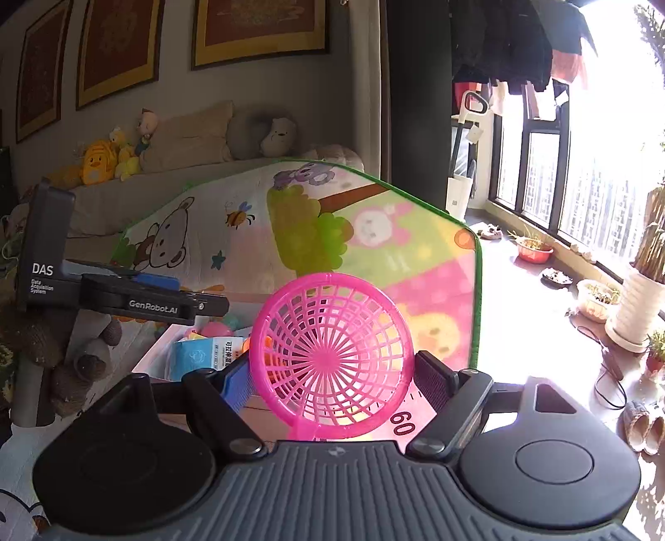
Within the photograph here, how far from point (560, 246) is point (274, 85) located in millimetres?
2298

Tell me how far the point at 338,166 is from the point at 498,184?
11.197 ft

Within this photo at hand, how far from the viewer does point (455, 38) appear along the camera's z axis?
3.305ft

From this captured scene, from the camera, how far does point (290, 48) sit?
1.126m

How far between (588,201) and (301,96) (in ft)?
7.191

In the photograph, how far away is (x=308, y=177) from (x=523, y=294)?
1659 mm

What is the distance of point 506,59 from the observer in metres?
1.127

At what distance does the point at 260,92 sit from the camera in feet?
4.018

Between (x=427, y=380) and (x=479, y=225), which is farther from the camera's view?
(x=479, y=225)

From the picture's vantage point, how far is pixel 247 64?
45.69 inches

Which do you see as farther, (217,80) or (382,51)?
(217,80)

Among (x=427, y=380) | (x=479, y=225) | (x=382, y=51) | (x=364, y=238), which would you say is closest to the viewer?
(x=427, y=380)

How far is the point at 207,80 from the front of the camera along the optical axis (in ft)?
3.897

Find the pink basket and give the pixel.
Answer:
[333,354]

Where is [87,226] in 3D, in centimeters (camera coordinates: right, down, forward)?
(-135.7, -29.9, 126.0)

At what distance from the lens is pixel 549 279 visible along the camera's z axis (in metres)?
1.747

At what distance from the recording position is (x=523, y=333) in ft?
4.480

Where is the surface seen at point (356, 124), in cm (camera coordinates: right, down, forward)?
(5.6, -46.2, 83.3)
